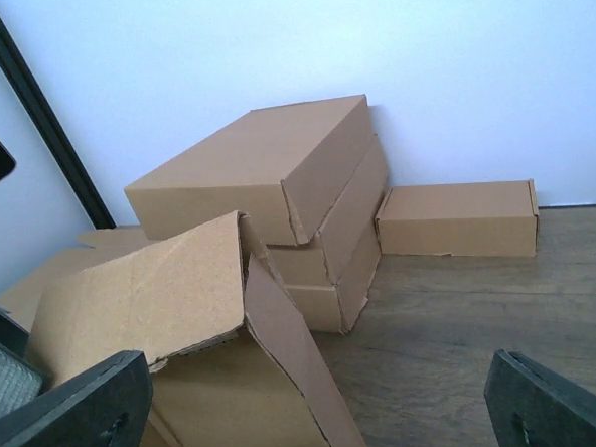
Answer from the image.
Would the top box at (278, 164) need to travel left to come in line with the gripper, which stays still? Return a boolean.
false

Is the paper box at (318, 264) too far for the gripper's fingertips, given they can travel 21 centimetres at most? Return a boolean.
true

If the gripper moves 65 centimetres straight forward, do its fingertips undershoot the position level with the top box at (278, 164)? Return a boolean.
false

